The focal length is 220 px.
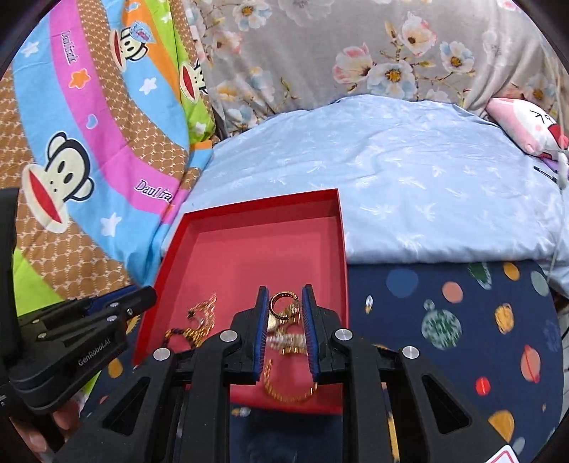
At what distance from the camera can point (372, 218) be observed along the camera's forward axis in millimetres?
291

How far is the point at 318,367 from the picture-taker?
6.7cm

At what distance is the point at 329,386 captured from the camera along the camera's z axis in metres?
0.173

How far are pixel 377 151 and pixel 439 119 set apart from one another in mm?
434

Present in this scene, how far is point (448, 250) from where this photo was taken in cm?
22.4

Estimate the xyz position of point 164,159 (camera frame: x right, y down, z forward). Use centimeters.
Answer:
(-32.9, -21.9, 50.6)

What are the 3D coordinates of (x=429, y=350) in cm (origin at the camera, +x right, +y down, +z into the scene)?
(14.8, 11.4, 17.0)

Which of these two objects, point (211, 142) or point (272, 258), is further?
point (211, 142)

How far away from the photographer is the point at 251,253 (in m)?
0.301

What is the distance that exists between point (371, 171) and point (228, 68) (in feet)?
2.749

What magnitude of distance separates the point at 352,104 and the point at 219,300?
34.65 inches

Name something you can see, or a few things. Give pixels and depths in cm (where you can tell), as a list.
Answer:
- navy planet-print bedspread [462, 321]: 17.8 cm
- gold bangle [288, 390]

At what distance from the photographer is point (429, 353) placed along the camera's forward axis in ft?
0.551

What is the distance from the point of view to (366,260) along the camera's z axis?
26.6 centimetres

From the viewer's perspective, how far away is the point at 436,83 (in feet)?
1.891

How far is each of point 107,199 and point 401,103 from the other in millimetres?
1043

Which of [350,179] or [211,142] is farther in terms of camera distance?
[211,142]

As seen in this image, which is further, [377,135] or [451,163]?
[377,135]
